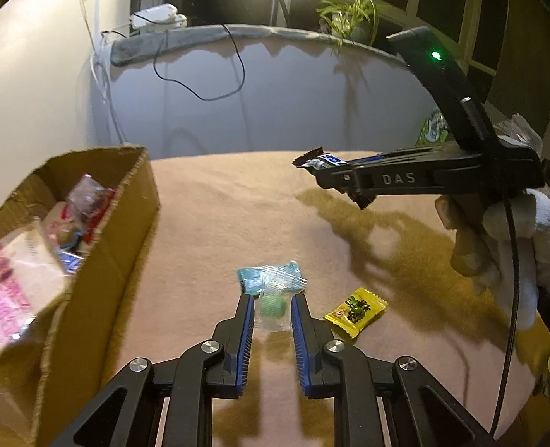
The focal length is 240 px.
In this image, the depth of the point at (x=149, y=345) is roughly 4.6 in.
Between the point at (x=161, y=190) and the point at (x=391, y=62), the one more in the foreground is the point at (x=161, y=190).
The distance between the camera and the point at (x=244, y=147) comes out to 26.9 in.
Out of the point at (x=340, y=49) and the point at (x=81, y=275), closest to the camera is the point at (x=81, y=275).
Measured point to point, the point at (x=391, y=62) and the point at (x=244, y=147) are 21.4 in apart.
The distance between the lens and the point at (x=291, y=368) is 4.8 in.
